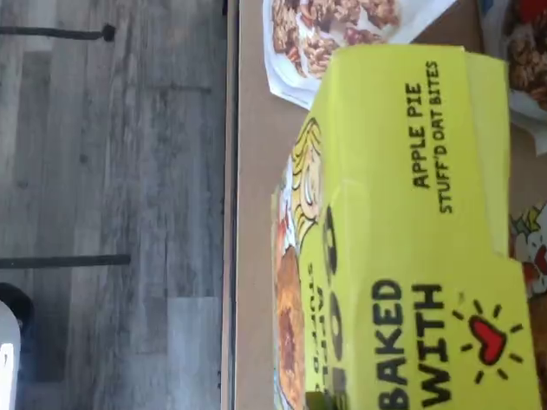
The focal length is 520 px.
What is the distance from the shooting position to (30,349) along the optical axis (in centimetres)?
91.7

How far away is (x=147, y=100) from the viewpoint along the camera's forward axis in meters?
1.060

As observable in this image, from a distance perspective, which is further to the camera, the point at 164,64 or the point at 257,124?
the point at 164,64

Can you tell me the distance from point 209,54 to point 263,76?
846mm

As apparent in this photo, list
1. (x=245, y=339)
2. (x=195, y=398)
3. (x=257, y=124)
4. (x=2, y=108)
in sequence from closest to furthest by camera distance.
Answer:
(x=245, y=339) < (x=257, y=124) < (x=195, y=398) < (x=2, y=108)

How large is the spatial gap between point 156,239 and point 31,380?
31.8cm

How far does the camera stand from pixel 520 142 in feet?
1.011

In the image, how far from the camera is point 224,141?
3.471 ft

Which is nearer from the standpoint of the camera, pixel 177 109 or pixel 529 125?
pixel 529 125

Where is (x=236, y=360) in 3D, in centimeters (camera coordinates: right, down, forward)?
(-1.9, 7.7, 26.0)

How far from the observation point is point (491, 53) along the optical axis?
1.003 feet

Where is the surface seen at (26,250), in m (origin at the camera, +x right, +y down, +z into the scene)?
(-0.448, 0.083, 0.959)

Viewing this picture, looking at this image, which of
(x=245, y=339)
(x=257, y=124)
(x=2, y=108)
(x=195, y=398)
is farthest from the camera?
(x=2, y=108)

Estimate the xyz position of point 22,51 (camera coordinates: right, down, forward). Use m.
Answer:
(-0.500, -0.306, 1.062)

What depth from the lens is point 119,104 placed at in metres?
1.051

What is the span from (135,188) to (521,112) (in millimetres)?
826

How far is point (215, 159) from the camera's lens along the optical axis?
1046mm

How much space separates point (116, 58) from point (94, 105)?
0.111 meters

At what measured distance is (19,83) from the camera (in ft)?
3.423

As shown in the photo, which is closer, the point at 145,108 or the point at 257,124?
the point at 257,124

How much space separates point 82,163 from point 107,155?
1.90 inches

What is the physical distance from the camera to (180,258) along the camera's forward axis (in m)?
0.987

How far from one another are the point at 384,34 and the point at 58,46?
1.019 m
